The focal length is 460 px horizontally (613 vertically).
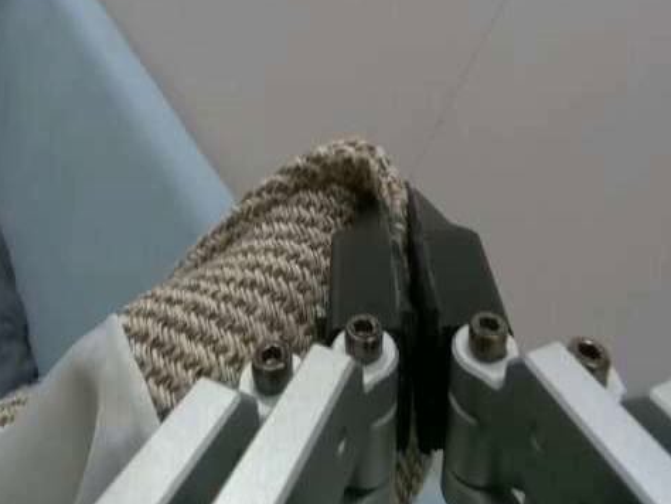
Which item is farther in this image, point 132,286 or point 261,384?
point 132,286

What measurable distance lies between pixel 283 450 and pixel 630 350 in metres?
0.540

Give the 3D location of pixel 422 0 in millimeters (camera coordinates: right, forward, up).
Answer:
(129, 664, 279)

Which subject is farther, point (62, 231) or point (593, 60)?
point (62, 231)

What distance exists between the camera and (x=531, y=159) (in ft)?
1.865

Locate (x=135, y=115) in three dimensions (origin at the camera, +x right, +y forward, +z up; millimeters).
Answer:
(-357, 823, 184)

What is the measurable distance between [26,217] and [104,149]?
0.209 metres

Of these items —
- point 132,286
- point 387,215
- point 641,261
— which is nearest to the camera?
point 387,215

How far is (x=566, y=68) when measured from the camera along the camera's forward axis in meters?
0.553

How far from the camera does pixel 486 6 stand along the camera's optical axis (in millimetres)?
612

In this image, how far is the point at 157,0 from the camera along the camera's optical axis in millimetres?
1041

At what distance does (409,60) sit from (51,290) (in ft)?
2.207

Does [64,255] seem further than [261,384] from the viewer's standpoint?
Yes

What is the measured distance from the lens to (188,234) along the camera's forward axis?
69.8 cm

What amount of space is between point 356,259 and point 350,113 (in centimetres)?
63.0

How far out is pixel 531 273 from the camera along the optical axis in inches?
21.93

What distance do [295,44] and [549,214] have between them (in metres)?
0.473

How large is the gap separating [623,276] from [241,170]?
607 millimetres

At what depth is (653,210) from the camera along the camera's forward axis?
492 mm

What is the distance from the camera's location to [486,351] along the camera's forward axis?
0.287ft

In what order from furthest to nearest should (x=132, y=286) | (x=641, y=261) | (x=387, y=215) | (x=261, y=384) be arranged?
(x=132, y=286) → (x=641, y=261) → (x=387, y=215) → (x=261, y=384)

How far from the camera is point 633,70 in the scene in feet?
1.680

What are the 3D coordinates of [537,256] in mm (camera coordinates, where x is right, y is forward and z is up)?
(247, 555, -4)
